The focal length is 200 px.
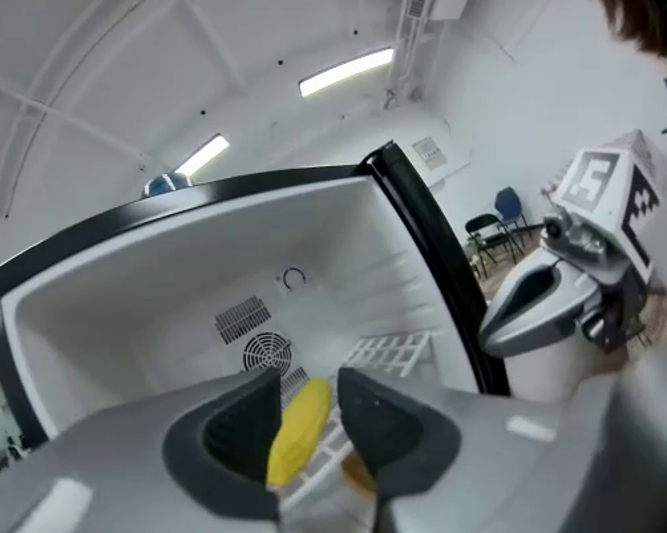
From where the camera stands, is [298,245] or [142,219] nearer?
[142,219]

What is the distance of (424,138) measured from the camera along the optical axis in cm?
301.2

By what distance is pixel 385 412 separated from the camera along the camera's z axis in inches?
2.49

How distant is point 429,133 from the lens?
3014mm

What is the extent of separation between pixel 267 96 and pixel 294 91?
408 millimetres

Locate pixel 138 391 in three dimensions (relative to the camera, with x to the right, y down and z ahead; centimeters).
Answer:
(-22.1, 14.8, 14.4)

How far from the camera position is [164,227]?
0.102 m

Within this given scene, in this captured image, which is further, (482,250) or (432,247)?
(482,250)

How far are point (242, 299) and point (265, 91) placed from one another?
297.2 cm

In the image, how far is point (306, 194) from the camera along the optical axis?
0.625 ft

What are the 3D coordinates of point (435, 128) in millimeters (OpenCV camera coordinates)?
(1848, -2410, 3009)

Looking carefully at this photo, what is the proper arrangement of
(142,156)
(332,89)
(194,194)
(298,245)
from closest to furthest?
(194,194) < (298,245) < (142,156) < (332,89)

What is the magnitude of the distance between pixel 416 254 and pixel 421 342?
12.8cm

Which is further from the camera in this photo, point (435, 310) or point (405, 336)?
point (405, 336)

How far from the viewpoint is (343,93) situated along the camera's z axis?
2.674 m

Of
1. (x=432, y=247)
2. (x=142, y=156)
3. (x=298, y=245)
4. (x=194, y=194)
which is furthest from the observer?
(x=142, y=156)

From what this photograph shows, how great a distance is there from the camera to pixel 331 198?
238 millimetres

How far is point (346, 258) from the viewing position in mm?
348

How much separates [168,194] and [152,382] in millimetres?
259

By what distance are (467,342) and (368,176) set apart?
28.3 cm

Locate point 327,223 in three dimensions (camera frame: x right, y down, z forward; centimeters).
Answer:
(-0.9, -7.0, 32.7)

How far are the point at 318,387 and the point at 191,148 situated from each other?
3.039m

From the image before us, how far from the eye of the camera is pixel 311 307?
38.6 cm
